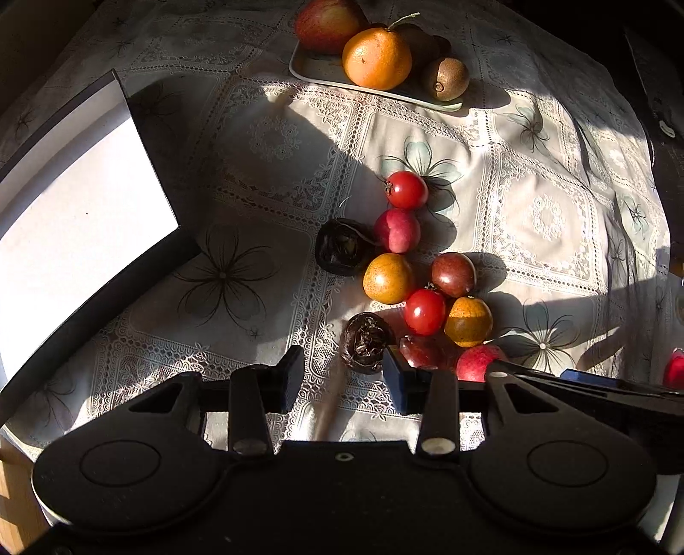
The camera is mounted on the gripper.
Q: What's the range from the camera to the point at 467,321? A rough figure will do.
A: about 21 cm
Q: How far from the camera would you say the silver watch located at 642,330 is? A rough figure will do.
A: I can't see the silver watch here.
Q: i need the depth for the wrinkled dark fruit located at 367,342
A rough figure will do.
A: about 21 cm
